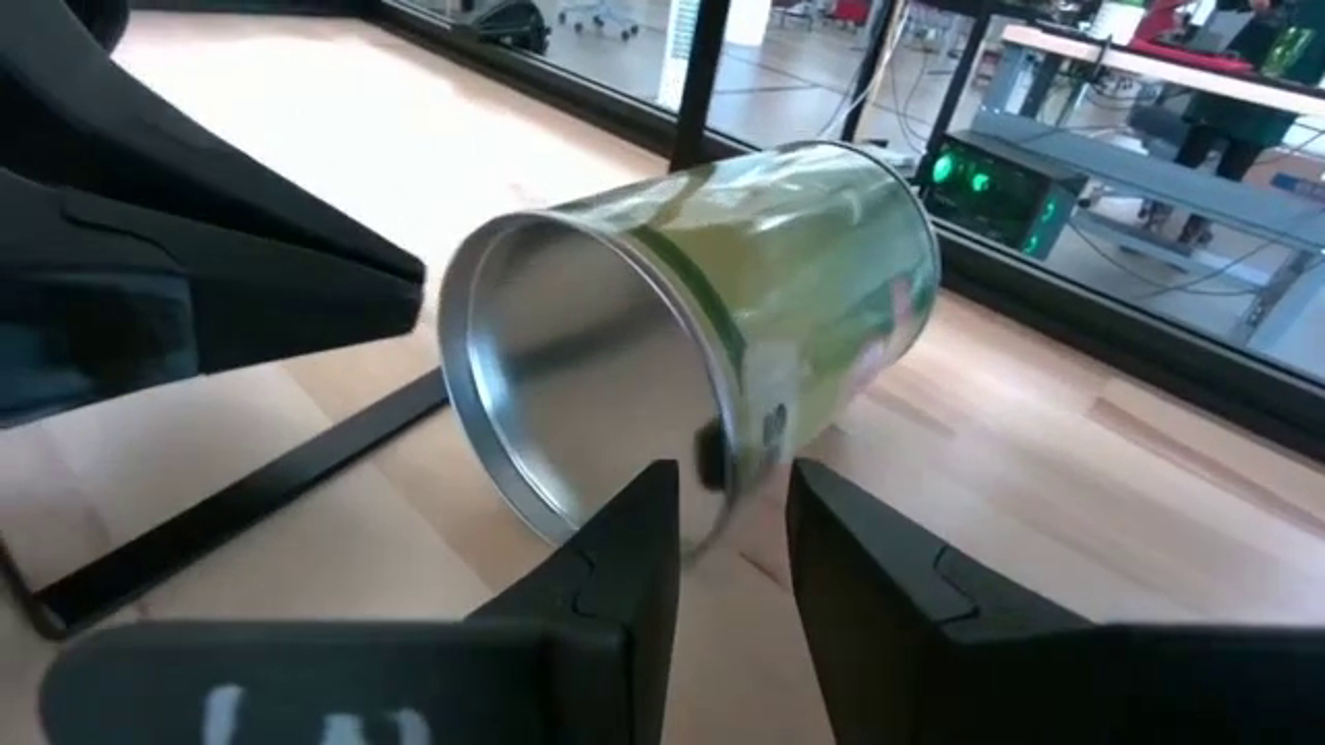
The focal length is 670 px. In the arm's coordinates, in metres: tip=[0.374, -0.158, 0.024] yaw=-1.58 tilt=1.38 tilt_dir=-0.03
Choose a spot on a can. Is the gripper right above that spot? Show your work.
Can: at (665, 288)
Going straight down, the gripper lands at: (737, 492)
Offset right in the picture ≈ -0.016 m
Offset up in the picture ≈ 0.006 m
Picture right, in the arm's axes = (cos(yaw), sin(yaw)) = (cos(-1.58), sin(-1.58)) = (-0.009, -1.000)
Picture up, in the arm's axes = (-sin(yaw), cos(yaw)) = (1.000, -0.009)
Move = offset right · picture right + offset up · picture up = -0.016 · (-0.009, -1.000) + 0.006 · (1.000, -0.009) = (0.006, 0.016) m
Target = tip + move = (0.374, -0.158) + (0.006, 0.016) = (0.380, -0.142) m
Distance to move = √(0.006² + 0.016²) = 0.017 m
Lined up (within 0.02 m)? 0.017 < 0.02, so yes
